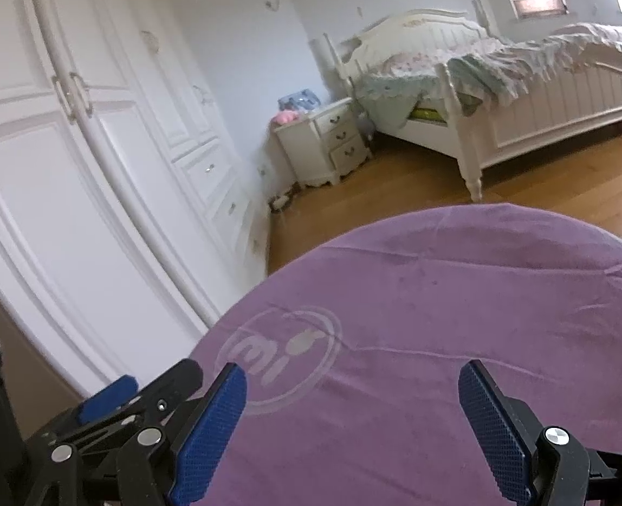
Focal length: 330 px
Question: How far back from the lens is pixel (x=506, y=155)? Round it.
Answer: 144 centimeters

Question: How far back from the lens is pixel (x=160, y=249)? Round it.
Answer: 78 centimeters

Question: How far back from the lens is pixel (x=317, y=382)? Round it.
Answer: 29 centimeters

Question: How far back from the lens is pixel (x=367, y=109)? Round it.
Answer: 289 centimeters

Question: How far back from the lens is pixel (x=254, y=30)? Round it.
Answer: 251 centimeters

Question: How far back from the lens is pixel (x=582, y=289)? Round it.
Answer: 22 centimeters

